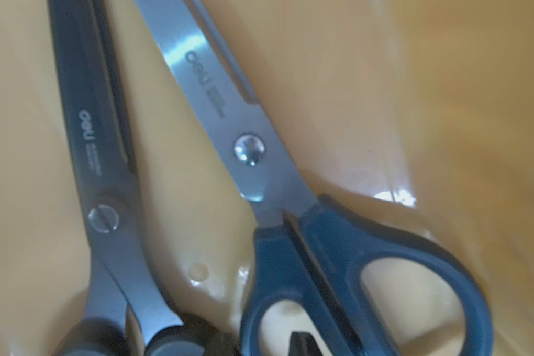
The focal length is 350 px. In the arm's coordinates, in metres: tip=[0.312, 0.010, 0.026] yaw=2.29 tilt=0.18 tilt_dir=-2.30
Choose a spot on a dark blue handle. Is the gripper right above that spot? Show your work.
Dark blue handle: at (351, 241)
Where the gripper would land: (268, 327)
Gap right in the picture ≈ 0.022 m
Gap up in the picture ≈ 0.025 m
Picture right, in the arm's axes = (cos(yaw), sin(yaw)) = (cos(2.29), sin(2.29)) = (-0.659, 0.752)
Picture up, in the arm's axes = (-sin(yaw), cos(yaw)) = (-0.752, -0.659)
Move = gap right × picture right + gap up × picture up = 0.022 × (-0.659, 0.752) + 0.025 × (-0.752, -0.659) = (-0.033, 0.000) m
New position = tip + move = (0.312, 0.010) + (-0.033, 0.000) = (0.279, 0.010) m
Length of the move = √((-0.033)² + 0.000²) = 0.033 m
Lined up (within 0.02 m)? 0.033 ≥ 0.02, so no
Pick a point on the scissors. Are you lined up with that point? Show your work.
Scissors: at (315, 243)
Where the gripper would land: (268, 327)
Gap right in the picture ≈ 0.013 m
Gap up in the picture ≈ 0.024 m
Picture right, in the arm's axes = (cos(yaw), sin(yaw)) = (cos(2.29), sin(2.29)) = (-0.659, 0.752)
Picture up, in the arm's axes = (-sin(yaw), cos(yaw)) = (-0.752, -0.659)
Move = gap right × picture right + gap up × picture up = 0.013 × (-0.659, 0.752) + 0.024 × (-0.752, -0.659) = (-0.027, -0.006) m
New position = tip + move = (0.312, 0.010) + (-0.027, -0.006) = (0.285, 0.004) m
Length of the move = √((-0.027)² + (-0.006)²) = 0.028 m
Lined up (within 0.02 m)? 0.028 ≥ 0.02, so no
